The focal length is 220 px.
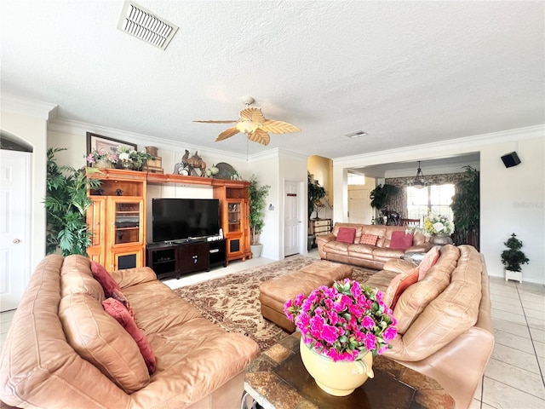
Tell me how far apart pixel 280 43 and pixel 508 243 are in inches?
194

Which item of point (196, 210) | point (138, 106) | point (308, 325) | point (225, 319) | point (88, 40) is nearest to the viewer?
point (308, 325)

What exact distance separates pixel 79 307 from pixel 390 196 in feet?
29.1

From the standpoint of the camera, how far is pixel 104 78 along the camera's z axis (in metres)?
2.34

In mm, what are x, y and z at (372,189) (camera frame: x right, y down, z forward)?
(3740, -557, 8367)

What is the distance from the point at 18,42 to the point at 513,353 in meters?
4.97

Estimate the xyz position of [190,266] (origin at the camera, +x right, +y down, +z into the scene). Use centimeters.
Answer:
(-152, 114, 413)

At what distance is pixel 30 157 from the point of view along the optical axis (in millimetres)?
2861

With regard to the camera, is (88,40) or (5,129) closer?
(88,40)

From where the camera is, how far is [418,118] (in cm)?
338

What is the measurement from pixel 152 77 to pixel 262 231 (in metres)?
4.11

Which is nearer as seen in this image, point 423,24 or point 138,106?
point 423,24

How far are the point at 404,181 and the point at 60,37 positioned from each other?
8.85 m

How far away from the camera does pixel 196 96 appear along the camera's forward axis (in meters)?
2.70

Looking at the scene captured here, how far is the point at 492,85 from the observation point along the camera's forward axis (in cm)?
242

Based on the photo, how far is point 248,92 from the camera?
2578 millimetres

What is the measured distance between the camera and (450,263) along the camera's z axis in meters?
1.84

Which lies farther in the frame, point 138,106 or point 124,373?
point 138,106

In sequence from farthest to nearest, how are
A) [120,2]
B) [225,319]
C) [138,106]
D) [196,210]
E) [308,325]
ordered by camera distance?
[196,210] > [138,106] > [225,319] > [120,2] > [308,325]

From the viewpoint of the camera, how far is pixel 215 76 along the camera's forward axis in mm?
2277

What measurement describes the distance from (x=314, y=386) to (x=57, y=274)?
1.84m

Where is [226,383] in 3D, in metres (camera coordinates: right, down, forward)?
(-0.24, 0.95, 1.19)

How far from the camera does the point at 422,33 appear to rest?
5.60ft
